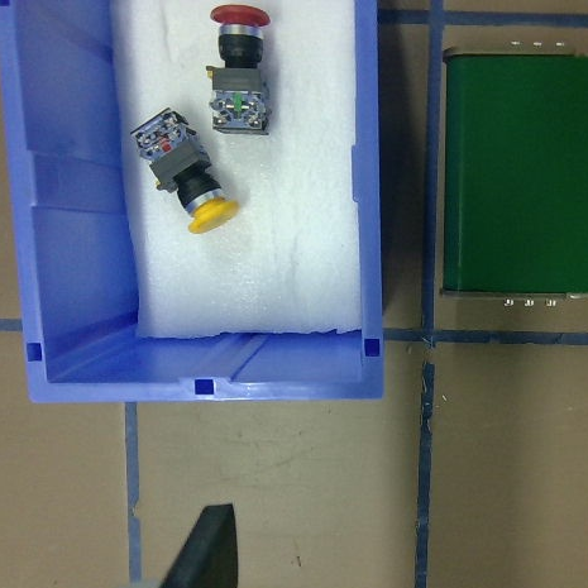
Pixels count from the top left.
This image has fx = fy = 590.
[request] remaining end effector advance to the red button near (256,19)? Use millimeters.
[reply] Approx. 250 mm
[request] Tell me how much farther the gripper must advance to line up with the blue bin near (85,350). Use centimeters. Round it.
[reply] Approx. 21 cm
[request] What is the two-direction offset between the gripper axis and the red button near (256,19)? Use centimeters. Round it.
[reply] Left 9 cm; up 22 cm
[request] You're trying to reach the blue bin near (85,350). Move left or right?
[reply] Left
